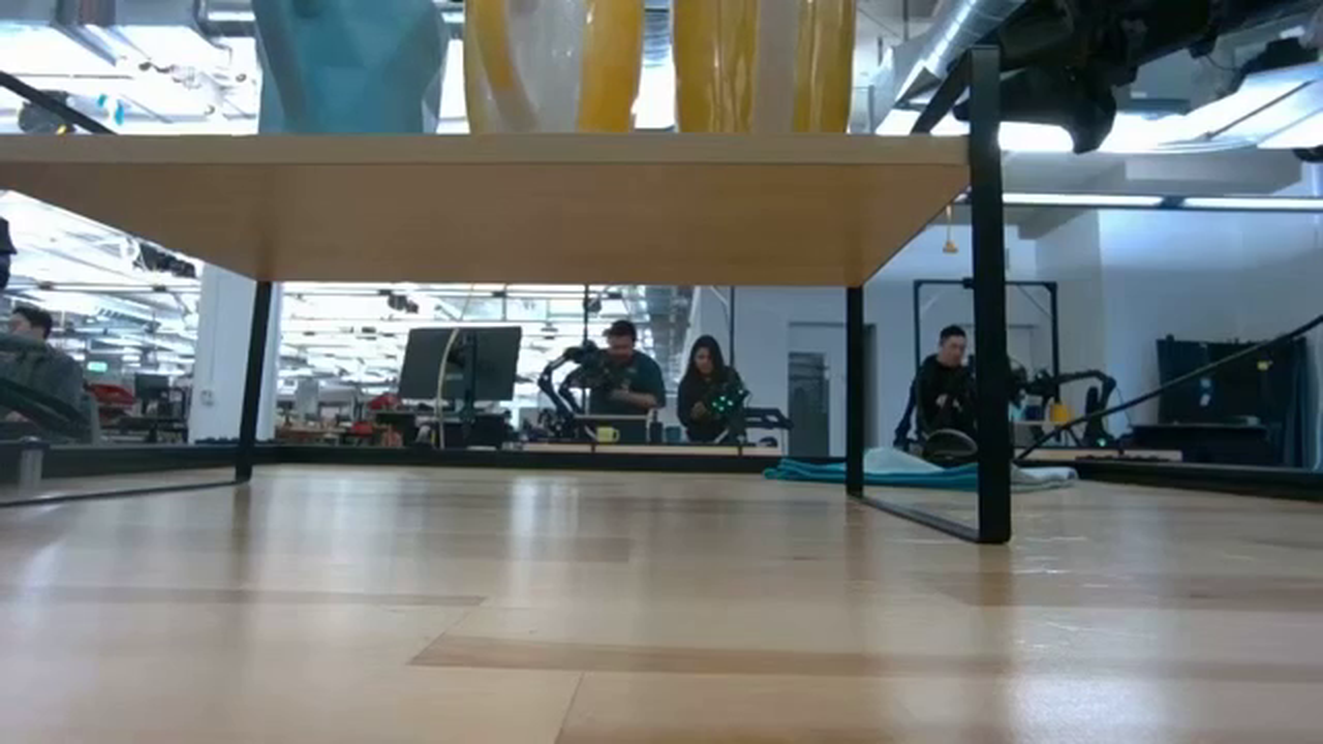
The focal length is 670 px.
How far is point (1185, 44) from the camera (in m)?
0.414
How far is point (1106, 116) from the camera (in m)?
0.469
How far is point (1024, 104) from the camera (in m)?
0.472
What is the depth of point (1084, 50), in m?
0.441
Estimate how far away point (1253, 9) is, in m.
0.392
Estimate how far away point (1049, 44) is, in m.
0.402
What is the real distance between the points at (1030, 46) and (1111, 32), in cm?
6.5
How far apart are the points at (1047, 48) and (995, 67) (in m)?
0.030
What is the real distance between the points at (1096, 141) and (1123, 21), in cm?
10.6
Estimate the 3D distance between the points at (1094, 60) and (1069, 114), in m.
0.036
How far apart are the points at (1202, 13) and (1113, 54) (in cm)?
5.3
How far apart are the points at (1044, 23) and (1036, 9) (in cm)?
1.2
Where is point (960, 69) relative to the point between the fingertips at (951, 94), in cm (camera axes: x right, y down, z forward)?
-0.8, -0.4, -3.0
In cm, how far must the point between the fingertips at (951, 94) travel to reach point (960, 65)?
3.1
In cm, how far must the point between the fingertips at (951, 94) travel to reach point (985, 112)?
3.1
